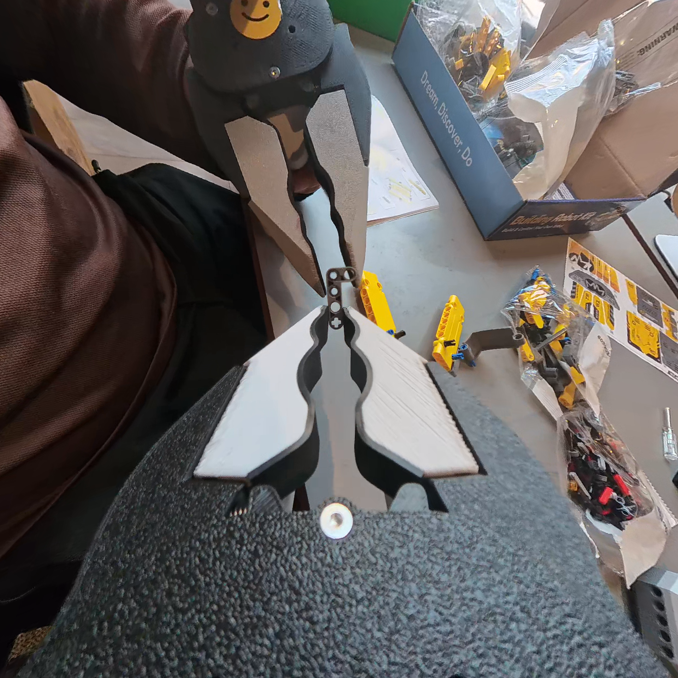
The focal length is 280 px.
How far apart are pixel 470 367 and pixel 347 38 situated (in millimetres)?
241

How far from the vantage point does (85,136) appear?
98.3cm

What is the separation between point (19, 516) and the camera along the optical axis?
178mm

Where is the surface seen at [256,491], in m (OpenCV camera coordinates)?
(-0.017, 0.032, 0.060)

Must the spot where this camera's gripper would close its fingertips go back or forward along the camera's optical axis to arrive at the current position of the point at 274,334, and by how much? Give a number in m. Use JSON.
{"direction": "forward", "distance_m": 0.060}

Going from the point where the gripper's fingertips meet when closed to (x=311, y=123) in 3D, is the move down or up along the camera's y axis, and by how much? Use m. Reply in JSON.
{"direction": "up", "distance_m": 0.100}

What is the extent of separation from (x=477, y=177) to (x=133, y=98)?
33.8 centimetres

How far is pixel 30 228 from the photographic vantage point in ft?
0.504

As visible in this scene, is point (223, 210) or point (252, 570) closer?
point (252, 570)

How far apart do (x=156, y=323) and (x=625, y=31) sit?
0.643 meters

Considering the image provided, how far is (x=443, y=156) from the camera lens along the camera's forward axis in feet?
1.178

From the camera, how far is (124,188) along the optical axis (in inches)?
12.00

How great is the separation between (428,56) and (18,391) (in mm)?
506

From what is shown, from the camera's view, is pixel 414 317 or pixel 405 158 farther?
pixel 405 158

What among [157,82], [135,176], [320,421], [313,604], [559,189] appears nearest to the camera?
[313,604]

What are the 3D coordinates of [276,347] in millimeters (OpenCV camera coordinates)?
(-23, 3, 105)

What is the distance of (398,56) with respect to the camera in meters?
0.394

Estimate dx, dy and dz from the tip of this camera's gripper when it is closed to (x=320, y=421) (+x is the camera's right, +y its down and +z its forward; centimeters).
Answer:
(-1.3, 7.2, 4.7)

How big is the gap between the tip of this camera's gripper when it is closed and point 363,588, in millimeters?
121

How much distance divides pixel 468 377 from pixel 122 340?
276 mm

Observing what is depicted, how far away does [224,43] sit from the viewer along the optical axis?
14.3 centimetres

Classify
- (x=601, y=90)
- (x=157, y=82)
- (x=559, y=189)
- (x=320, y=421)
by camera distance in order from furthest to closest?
(x=559, y=189)
(x=601, y=90)
(x=157, y=82)
(x=320, y=421)

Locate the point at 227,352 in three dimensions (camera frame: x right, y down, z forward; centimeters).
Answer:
(-11.4, 1.4, 29.0)

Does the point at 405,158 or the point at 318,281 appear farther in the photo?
the point at 405,158

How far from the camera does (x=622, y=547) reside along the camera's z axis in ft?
0.660

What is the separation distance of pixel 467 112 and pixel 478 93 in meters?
0.062

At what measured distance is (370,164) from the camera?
1.029ft
